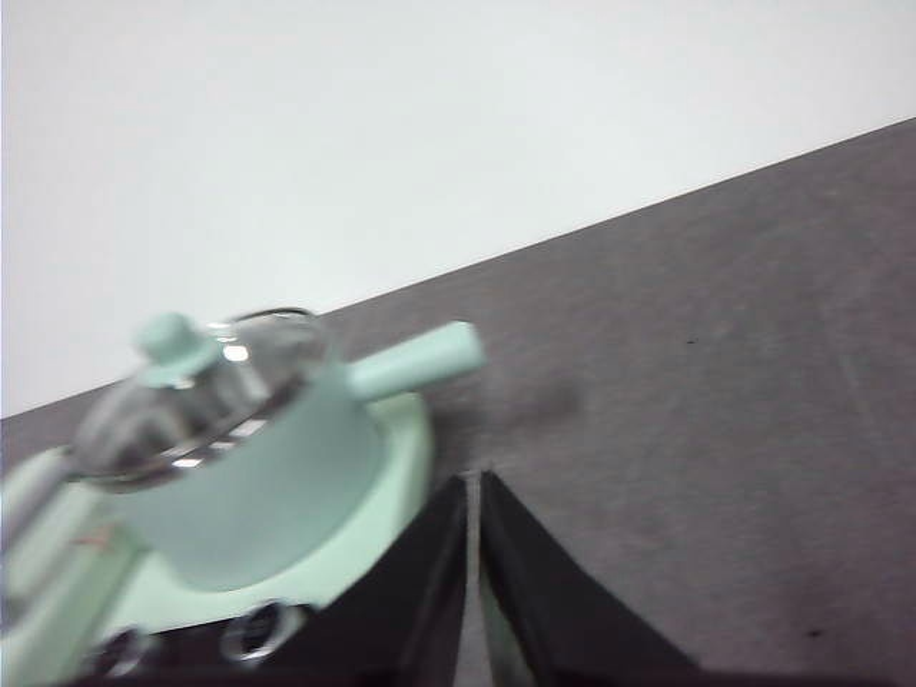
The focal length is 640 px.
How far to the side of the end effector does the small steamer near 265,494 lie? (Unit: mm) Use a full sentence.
To line the gripper up with the small steamer near 265,494, it needs to move 107 mm left.
